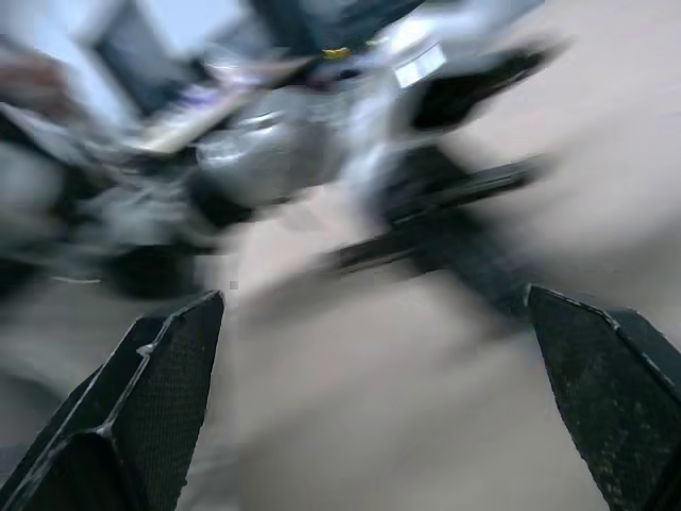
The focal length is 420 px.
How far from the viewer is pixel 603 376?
0.07 meters

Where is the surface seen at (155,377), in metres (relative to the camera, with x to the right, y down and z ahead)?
(-0.028, 0.019, 0.067)

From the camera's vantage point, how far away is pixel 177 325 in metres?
0.07

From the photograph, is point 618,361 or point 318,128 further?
point 318,128

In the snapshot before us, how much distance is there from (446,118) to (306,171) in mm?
108

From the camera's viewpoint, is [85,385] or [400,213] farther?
[400,213]

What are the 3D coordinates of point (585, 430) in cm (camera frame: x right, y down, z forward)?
(4.7, 3.2, 7.8)

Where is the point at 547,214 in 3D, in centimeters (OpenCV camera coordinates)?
(13.2, -2.8, 26.1)

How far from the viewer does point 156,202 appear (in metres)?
0.31

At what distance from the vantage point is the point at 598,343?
7.4 cm

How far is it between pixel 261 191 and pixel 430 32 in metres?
0.15

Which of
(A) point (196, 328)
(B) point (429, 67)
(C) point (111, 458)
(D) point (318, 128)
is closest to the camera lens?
(C) point (111, 458)

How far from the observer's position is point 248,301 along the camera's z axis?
38.7cm

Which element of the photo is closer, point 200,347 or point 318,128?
point 200,347

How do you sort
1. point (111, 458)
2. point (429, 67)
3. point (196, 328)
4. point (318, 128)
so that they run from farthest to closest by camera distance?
point (318, 128) > point (429, 67) > point (196, 328) > point (111, 458)

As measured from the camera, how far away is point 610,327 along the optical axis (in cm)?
7.1

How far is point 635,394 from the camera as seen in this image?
64 millimetres

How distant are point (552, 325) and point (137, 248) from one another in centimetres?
29.1

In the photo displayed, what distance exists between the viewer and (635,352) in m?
0.07

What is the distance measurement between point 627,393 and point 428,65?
151mm

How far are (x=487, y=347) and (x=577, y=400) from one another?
0.14m

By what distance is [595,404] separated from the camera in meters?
0.07
